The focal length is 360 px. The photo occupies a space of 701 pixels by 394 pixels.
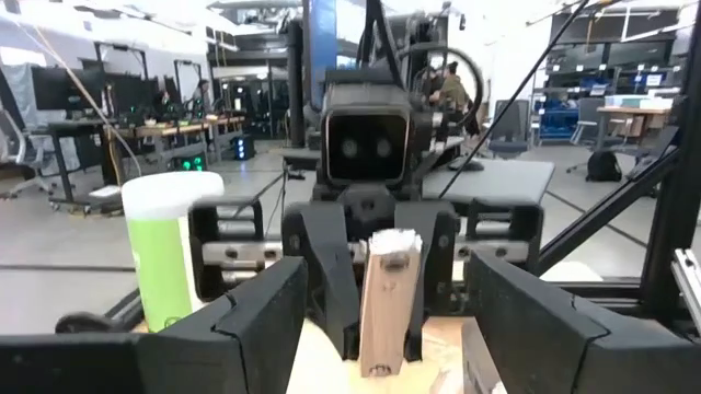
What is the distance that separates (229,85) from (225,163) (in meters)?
1.199

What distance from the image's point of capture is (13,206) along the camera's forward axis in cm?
410.8

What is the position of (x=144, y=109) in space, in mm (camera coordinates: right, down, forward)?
(-2651, -1148, 4456)

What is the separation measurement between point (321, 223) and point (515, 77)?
576.6cm

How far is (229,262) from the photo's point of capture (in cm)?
18.5

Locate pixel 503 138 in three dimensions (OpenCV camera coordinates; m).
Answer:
(2.029, -0.841, 4.782)

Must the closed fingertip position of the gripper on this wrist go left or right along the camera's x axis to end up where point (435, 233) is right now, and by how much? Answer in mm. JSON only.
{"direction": "right", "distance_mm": 28}

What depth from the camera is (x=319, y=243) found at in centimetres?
14.9

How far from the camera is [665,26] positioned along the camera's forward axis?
4.724m

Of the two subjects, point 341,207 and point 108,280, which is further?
point 108,280

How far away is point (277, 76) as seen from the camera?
216.55 inches

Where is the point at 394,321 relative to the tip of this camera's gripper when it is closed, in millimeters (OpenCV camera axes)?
(3, 19, 1)

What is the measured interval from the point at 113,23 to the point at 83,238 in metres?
3.201

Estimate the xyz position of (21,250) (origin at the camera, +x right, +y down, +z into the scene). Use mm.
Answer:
(-2743, 410, 2901)

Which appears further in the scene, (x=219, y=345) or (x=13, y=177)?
(x=13, y=177)

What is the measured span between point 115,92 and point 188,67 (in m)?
1.231

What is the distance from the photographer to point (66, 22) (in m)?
4.349

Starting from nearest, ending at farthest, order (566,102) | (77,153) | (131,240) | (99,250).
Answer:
1. (131,240)
2. (99,250)
3. (77,153)
4. (566,102)

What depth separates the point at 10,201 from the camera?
13.939 feet

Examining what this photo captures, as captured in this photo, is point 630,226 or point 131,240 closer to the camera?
point 131,240

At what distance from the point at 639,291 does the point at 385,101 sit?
0.520 m

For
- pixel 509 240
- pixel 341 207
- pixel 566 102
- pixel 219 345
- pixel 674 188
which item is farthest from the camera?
pixel 566 102

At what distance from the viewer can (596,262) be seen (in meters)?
2.457

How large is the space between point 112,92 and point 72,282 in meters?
2.628

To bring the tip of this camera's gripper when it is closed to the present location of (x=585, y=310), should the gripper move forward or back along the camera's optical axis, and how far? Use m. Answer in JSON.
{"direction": "back", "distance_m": 0.041}

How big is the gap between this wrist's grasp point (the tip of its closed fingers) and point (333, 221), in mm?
54

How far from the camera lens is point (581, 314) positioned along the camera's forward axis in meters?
0.067
